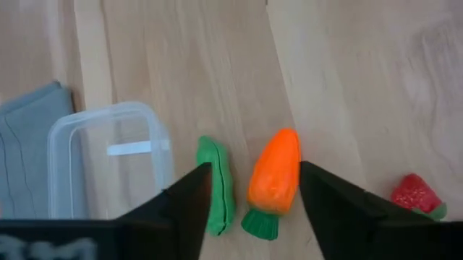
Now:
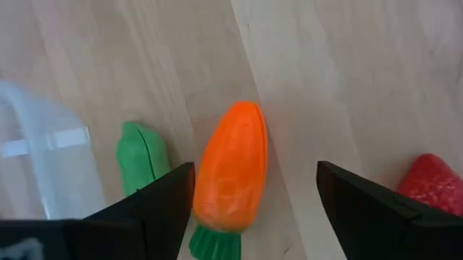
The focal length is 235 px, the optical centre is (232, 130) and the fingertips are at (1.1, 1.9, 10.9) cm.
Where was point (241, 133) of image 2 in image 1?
[284, 148]
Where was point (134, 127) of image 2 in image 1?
[210, 140]
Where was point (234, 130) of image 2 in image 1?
[279, 147]
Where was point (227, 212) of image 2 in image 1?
[273, 199]
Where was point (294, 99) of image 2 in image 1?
[320, 130]
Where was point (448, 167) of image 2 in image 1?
[423, 181]
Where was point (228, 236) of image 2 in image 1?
[272, 218]
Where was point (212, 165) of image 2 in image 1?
[262, 169]
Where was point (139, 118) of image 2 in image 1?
[210, 135]
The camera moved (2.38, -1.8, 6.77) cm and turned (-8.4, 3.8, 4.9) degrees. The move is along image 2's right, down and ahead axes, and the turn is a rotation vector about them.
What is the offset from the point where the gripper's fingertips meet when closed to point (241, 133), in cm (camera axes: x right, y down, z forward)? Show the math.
Same point in image 1: (284, 148)
Lens distortion: small
Without the rotation = (284, 148) rotated by (8.4, -3.8, -4.9) degrees = (268, 110)
Shift in x = 268 - 241 = 27 px
Pixels from centre = 268 - 232 = 36 px
Depth = (focal length * move right - pixels from centre * move ahead) / shift = (235 * 2.38 - 36 * 6.77) / 27 = (559.3 - 243.72) / 27 = 315.58 / 27 = 11.7 cm
Right of the camera = (x - centre x) * depth / focal length = (241 - 232) * 11.7 / 235 = 0.4 cm
Down from the camera = (y - centre y) * depth / focal length = (133 - 130) * 11.7 / 235 = 0.1 cm
From the fingertips = (right, down, depth) - fingertips = (0.4, 0.1, 11.7) - (1.1, 1.9, 10.9) = (-0.7, -1.8, 0.8) cm
Between the fingers? maybe
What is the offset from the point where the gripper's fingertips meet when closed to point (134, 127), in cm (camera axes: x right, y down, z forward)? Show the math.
Same point in image 1: (210, 140)
Lens distortion: small
Without the rotation = (210, 140) rotated by (8.4, -3.8, -4.9) degrees = (193, 108)
Shift in x = 193 - 134 = 59 px
Pixels from centre = 193 - 232 = -39 px
Depth = (focal length * move right - pixels from centre * move ahead) / shift = (235 * 2.38 - (-39) * 6.77) / 59 = (559.3 - (-264.03)) / 59 = 823.33 / 59 = 14.0 cm
Right of the camera = (x - centre x) * depth / focal length = (134 - 232) * 14.0 / 235 = -5.8 cm
Down from the camera = (y - centre y) * depth / focal length = (127 - 130) * 14.0 / 235 = -0.2 cm
From the fingertips = (right, down, depth) - fingertips = (-5.8, -0.2, 14.0) - (1.1, 1.9, 10.9) = (-6.9, -2.1, 3.1) cm
Between the fingers? no
